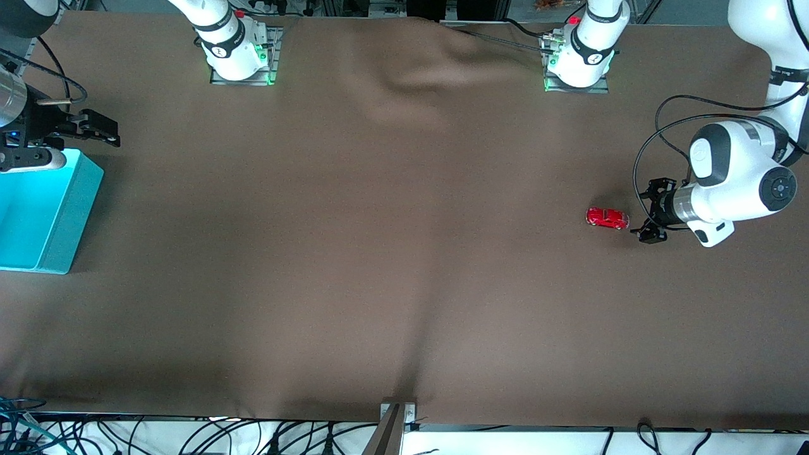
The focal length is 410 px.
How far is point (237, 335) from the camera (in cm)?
101.4
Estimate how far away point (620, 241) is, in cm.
109.3
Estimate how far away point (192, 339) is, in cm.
101.2
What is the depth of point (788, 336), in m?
1.024
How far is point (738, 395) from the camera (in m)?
0.976
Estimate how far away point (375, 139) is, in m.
1.190
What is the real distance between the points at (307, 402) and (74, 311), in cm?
63.7
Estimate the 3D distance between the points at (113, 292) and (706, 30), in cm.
190.2
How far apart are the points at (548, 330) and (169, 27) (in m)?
1.455
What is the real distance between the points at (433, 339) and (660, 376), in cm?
54.8
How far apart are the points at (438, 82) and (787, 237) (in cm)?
103.8
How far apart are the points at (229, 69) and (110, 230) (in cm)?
55.9
